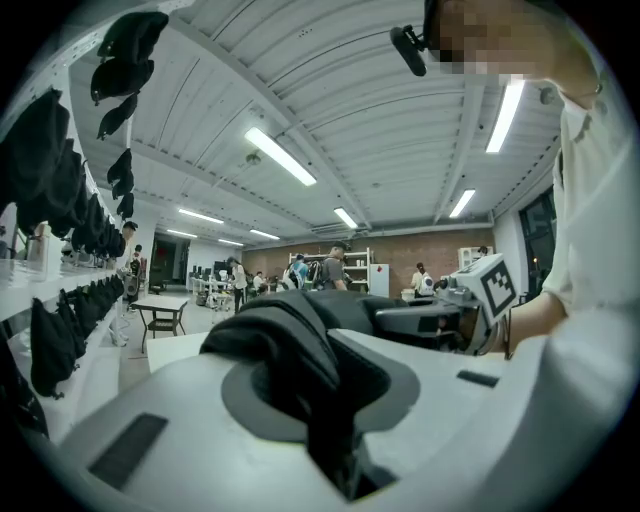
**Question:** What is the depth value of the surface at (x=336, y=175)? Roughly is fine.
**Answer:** About 224 cm

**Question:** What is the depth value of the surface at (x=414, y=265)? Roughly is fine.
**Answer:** About 403 cm

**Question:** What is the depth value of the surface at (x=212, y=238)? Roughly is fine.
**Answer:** About 431 cm

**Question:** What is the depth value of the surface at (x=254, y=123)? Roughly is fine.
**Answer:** About 140 cm

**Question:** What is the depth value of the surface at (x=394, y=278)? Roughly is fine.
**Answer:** About 423 cm

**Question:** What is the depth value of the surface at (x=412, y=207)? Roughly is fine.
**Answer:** About 340 cm

